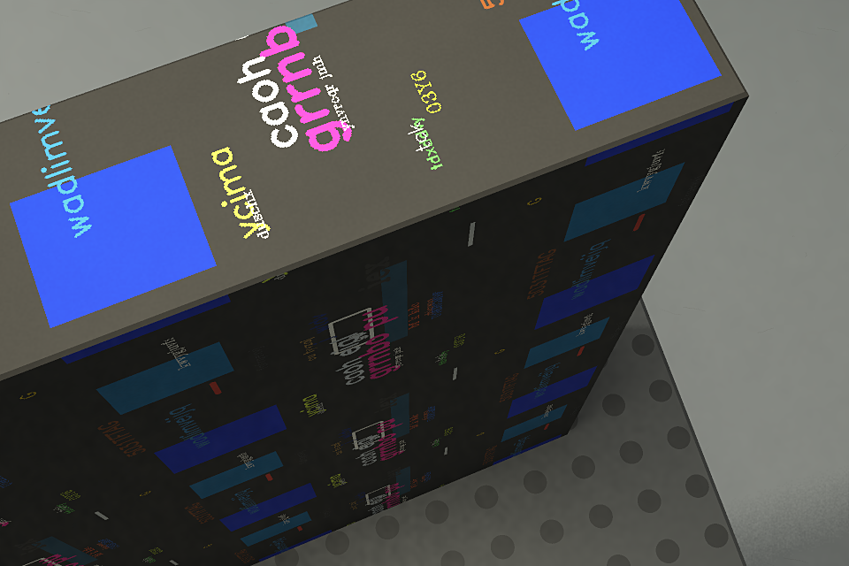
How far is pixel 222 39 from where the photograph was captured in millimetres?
1394

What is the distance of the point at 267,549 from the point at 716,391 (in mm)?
868

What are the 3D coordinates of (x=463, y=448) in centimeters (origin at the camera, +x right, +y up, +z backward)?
(1.4, -6.1, -44.2)

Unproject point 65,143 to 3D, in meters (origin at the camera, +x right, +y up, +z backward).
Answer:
(-0.068, 0.026, -0.226)

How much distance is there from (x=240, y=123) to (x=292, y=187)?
1.7cm

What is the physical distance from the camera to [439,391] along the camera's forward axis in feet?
1.139

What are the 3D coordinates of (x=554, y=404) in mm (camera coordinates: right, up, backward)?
(47, -44, -435)

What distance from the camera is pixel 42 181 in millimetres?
223

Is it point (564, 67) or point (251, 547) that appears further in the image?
point (251, 547)

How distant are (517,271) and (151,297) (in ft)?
0.298

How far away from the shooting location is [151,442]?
0.918 feet

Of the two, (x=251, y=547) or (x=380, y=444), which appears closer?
(x=380, y=444)

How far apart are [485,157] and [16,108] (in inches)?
48.95

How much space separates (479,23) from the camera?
23.5 cm

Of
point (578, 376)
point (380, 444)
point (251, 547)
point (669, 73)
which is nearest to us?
point (669, 73)

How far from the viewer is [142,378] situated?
239 mm

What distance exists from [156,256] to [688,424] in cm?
33.9

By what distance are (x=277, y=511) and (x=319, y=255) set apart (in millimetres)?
211

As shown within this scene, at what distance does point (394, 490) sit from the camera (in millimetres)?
463

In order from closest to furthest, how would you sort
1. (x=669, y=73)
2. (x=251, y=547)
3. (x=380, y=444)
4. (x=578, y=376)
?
(x=669, y=73)
(x=380, y=444)
(x=578, y=376)
(x=251, y=547)

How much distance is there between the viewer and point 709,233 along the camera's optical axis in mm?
1316

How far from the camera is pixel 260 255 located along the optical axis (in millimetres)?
218

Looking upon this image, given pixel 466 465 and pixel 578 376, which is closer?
pixel 578 376
